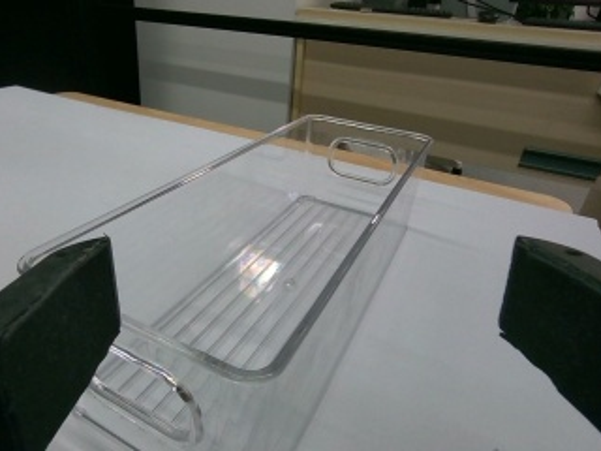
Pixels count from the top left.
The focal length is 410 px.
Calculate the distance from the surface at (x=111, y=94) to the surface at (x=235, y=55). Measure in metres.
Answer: Looks like 0.527 m.
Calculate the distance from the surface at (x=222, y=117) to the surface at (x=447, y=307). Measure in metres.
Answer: Looks like 1.584 m.
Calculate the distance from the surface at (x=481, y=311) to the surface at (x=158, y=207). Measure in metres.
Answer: Looks like 0.194 m.
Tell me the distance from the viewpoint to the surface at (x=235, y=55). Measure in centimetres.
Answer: Close to 155.0 cm.
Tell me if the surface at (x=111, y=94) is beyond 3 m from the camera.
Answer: no
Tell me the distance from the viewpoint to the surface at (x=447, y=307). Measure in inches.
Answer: 9.8 in, roughly.
